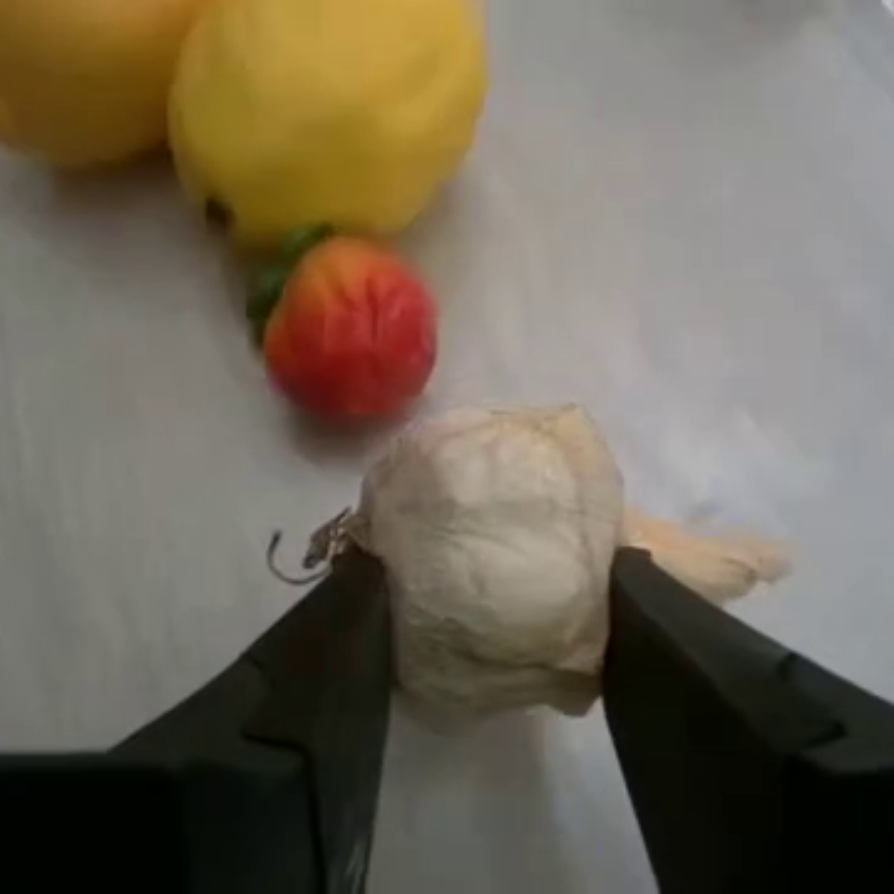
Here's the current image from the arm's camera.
**Question:** If this photo is mirrored horizontally, which side of the small red fruit at (353, 329) will the white garlic bulb be on, left or right?
**Answer:** Left

**Question:** To drag the small red fruit at (353, 329) away from the white garlic bulb, should I pull it rightward in the picture?
**Answer:** No

